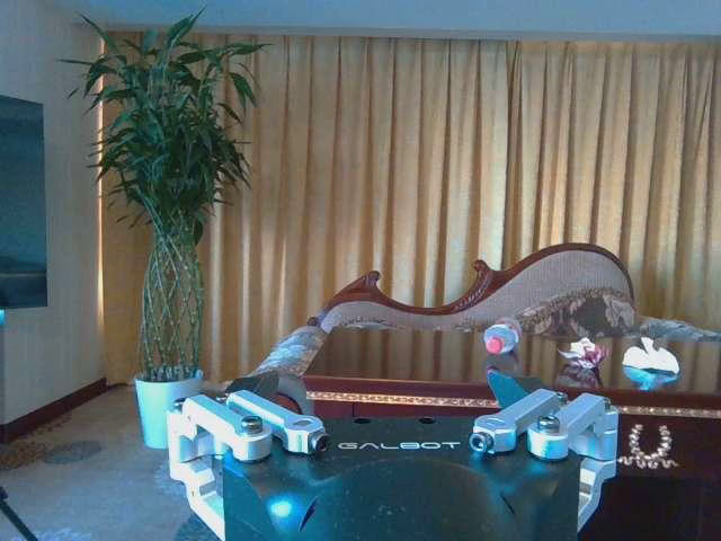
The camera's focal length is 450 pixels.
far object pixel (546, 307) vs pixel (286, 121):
pixel (286, 121)
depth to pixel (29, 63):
2.29 meters
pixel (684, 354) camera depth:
0.99 meters
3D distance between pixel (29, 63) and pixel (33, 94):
0.15 meters
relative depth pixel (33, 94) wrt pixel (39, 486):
0.47 meters
